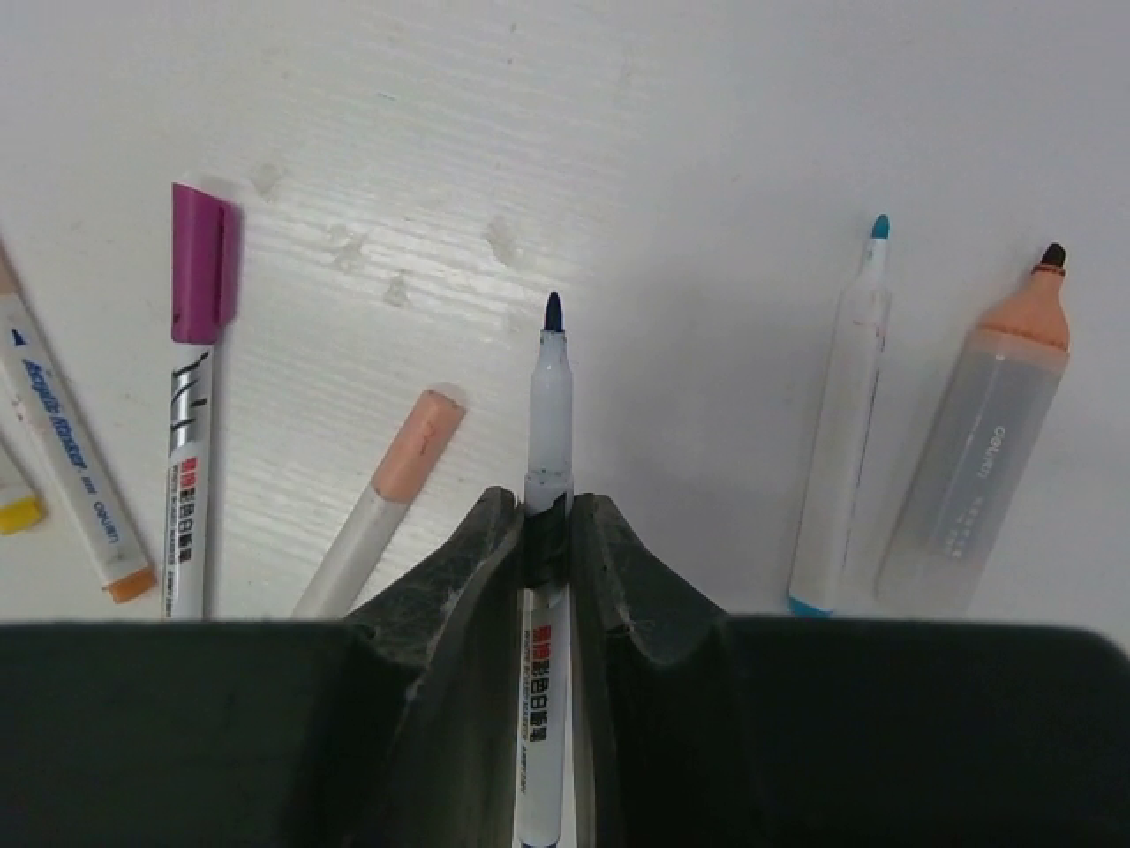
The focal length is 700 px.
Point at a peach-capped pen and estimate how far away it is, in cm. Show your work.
Pixel: (421, 440)
Edge pixels: (358, 498), (399, 522)
Size in the image = √((399 − 358)² + (522 − 498)²) = 48 px
Physical size ≈ 1.4 cm
Distance = focal length × physical size / size in the image = 700 × 1.4 / 48 = 20.4 cm
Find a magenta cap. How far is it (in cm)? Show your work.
Pixel: (205, 221)
Edge pixels: (205, 193), (205, 343)
Size in the image = 343 − 193 = 150 px
Physical size ≈ 3.9 cm
Distance = focal length × physical size / size in the image = 700 × 3.9 / 150 = 18.2 cm
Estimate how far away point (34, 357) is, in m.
0.190
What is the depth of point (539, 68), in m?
0.181
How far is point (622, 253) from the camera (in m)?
0.185
